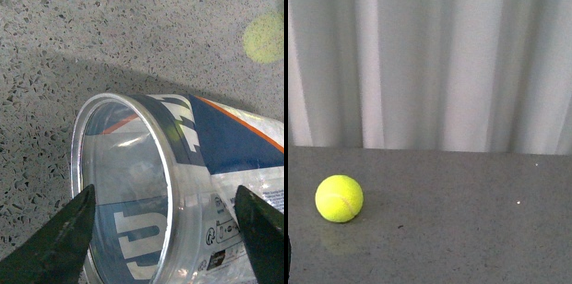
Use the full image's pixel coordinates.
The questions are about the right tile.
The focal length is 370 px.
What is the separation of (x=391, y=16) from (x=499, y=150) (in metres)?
0.354

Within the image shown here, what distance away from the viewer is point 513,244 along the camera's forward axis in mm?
503

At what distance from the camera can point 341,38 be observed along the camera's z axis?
0.654m

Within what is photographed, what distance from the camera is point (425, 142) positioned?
0.763m

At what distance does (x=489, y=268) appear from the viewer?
1.513 feet

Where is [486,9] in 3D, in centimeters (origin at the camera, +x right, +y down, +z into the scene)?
(9.2, -21.7, 61.8)

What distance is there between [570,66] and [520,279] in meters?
0.398

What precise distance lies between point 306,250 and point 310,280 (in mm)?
53

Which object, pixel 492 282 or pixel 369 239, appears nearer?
pixel 492 282

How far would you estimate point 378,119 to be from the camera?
2.301 ft

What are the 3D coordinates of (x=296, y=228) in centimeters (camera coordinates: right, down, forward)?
(-18.9, 12.2, 50.5)

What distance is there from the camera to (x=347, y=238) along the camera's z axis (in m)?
0.494

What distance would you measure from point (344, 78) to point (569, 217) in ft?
1.504

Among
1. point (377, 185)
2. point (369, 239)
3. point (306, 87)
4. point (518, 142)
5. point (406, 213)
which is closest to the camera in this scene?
point (369, 239)

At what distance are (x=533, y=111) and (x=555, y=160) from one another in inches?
4.10

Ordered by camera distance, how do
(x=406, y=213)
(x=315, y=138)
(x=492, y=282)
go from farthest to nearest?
1. (x=315, y=138)
2. (x=406, y=213)
3. (x=492, y=282)

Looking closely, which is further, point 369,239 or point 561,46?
point 561,46

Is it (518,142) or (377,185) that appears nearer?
(377,185)

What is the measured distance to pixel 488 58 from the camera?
2.154 ft

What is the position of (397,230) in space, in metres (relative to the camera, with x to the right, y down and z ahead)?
(-0.047, 0.126, 0.514)

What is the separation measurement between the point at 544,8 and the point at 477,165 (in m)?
0.297

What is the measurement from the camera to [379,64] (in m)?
0.635

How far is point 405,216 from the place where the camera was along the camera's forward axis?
0.543 metres
